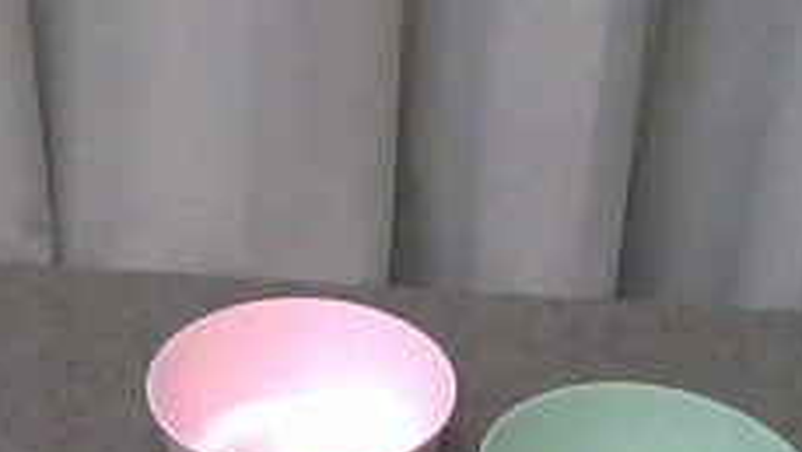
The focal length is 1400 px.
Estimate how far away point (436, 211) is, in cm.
69.9
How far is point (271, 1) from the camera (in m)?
0.616
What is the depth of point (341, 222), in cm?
68.3
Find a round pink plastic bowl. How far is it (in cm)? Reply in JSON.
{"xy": [299, 408], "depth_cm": 59.3}
